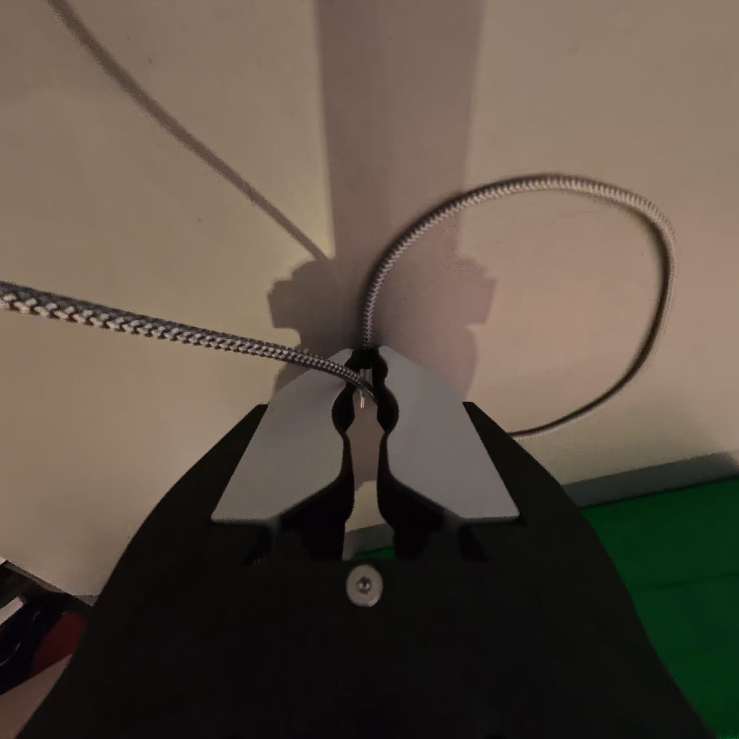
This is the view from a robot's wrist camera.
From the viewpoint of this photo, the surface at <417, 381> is 0.106 meters away.
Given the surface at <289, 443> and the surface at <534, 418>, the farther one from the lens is the surface at <534, 418>.
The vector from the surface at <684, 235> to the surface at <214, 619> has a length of 0.189 meters.
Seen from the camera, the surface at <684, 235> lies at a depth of 0.122 meters.
